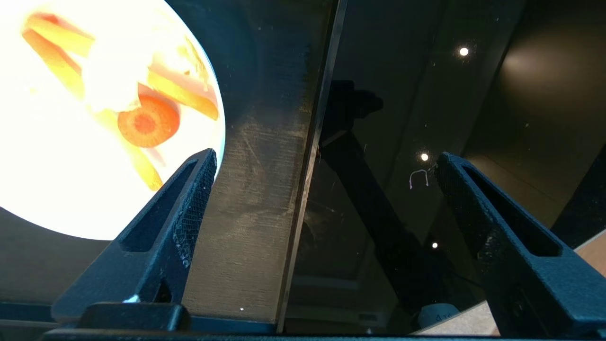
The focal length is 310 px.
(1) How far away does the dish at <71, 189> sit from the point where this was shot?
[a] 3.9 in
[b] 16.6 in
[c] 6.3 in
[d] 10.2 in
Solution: c
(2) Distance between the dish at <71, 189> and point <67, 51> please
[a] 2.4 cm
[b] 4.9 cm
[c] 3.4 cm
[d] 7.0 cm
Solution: d
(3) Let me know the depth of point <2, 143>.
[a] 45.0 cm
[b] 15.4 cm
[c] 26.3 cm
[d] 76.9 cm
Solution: b
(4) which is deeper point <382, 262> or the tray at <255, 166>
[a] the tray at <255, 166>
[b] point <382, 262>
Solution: b
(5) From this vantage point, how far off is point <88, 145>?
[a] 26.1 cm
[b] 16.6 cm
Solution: b
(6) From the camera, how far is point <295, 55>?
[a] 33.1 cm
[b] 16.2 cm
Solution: b
